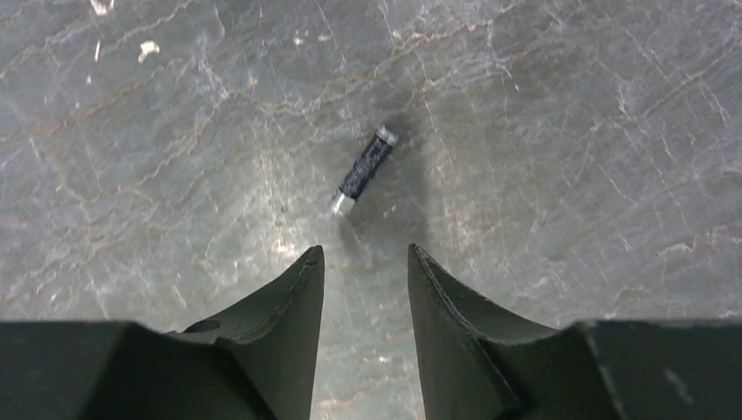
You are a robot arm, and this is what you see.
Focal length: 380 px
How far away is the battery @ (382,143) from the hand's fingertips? roughly 1.8 in
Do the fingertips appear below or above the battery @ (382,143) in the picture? below
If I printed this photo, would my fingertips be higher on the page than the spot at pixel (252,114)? no
